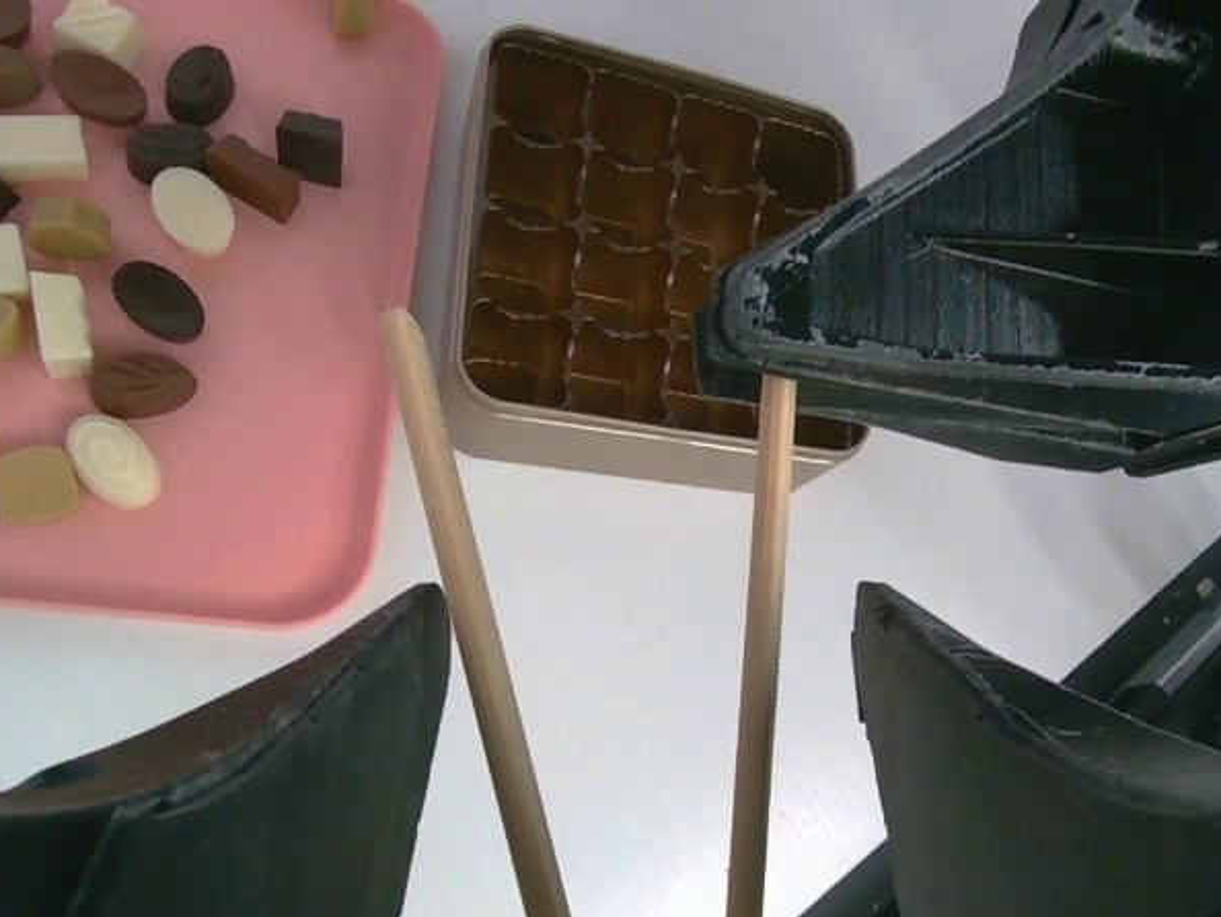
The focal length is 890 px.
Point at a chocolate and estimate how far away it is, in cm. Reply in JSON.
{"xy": [155, 297], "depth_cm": 33.8}
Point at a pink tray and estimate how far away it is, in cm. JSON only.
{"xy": [245, 549], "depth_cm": 34.1}
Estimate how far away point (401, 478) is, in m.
0.37
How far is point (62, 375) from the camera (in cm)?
32.8
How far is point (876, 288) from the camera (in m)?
0.14
